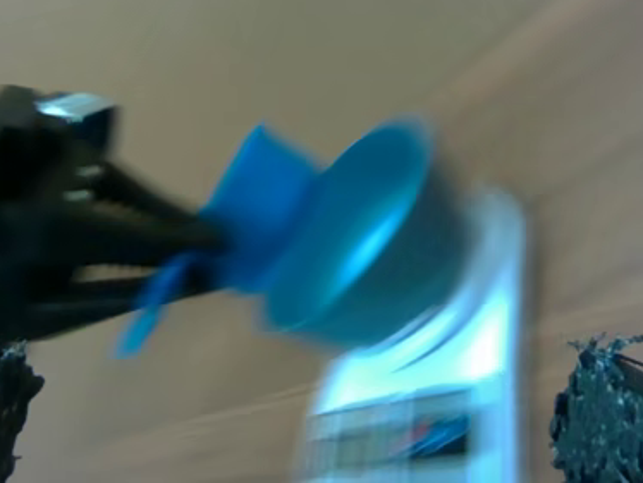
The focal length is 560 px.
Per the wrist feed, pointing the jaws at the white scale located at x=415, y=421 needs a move down.
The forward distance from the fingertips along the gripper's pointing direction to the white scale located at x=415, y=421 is 15.1 cm.
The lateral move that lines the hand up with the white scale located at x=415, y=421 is 6.2 cm right.
